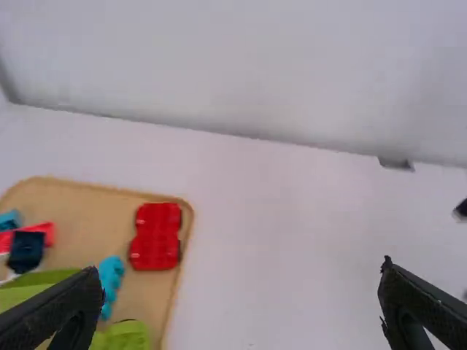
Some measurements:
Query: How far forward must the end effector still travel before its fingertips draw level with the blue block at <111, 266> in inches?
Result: 6.7 inches more.
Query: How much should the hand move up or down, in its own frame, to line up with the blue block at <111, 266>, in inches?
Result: Move the gripper 6.1 inches down.
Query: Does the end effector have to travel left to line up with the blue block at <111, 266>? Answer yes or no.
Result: yes
